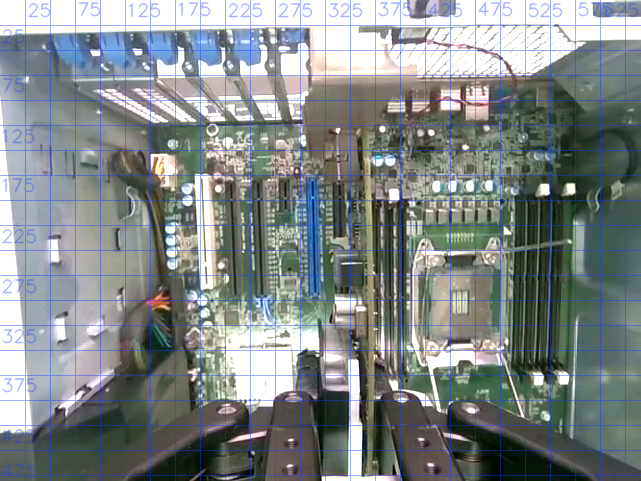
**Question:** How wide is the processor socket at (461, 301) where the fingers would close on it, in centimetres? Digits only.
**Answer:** 7.7

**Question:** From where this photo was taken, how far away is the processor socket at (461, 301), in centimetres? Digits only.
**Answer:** 31.3

